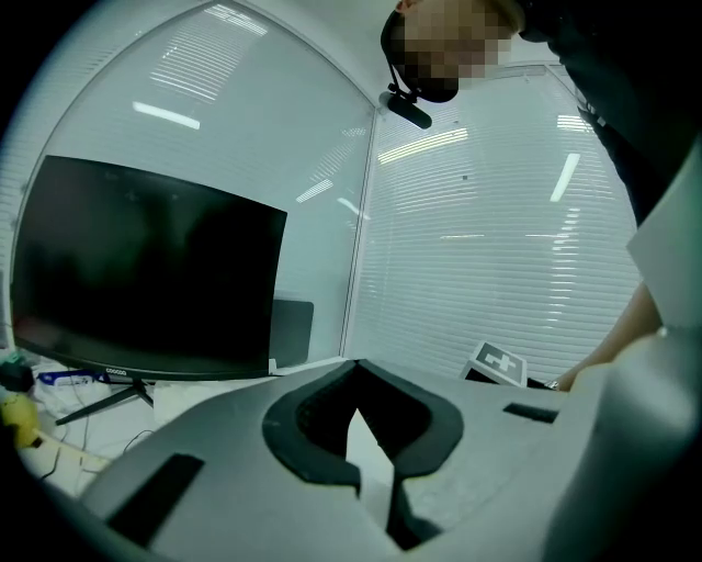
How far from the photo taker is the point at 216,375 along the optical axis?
239mm

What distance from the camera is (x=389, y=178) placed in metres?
0.748

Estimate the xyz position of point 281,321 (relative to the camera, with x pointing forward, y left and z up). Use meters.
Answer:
(0.498, 0.224, -0.131)

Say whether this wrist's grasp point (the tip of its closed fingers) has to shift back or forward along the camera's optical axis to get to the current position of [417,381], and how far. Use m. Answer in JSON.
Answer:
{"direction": "back", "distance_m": 0.037}

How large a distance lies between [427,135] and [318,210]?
26.26 inches

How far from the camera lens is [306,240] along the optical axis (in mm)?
603

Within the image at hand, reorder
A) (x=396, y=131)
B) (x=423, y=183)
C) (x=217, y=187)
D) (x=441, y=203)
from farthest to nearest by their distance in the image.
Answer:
(x=396, y=131)
(x=423, y=183)
(x=441, y=203)
(x=217, y=187)

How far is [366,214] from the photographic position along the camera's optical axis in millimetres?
813

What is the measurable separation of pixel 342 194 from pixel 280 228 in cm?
49.2

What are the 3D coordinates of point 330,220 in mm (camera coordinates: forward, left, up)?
(681, 90, 256)

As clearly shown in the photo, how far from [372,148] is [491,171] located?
685 mm

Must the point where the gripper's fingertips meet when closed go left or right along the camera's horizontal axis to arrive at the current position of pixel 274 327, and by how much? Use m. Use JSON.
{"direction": "left", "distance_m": 0.249}

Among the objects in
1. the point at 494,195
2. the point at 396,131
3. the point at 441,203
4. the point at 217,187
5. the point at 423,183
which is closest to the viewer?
the point at 217,187

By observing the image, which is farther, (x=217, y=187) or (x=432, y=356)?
(x=432, y=356)

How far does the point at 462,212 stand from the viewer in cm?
51.6

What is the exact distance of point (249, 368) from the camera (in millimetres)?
286

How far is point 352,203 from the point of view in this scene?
2.529 ft

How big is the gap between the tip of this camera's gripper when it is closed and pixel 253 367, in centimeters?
30.7

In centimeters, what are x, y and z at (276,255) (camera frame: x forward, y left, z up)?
(33.0, 15.7, 5.2)

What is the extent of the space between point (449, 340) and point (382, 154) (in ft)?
3.222

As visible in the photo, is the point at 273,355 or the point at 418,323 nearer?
the point at 273,355

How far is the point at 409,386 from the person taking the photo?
6.7 centimetres

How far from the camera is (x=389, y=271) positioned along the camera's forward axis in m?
0.694

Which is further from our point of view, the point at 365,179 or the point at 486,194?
the point at 365,179

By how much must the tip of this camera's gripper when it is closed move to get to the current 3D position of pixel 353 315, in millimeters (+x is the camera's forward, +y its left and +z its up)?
(672, -1, -117)

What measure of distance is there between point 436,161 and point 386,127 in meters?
0.496

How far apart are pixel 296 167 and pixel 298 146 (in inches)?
3.85
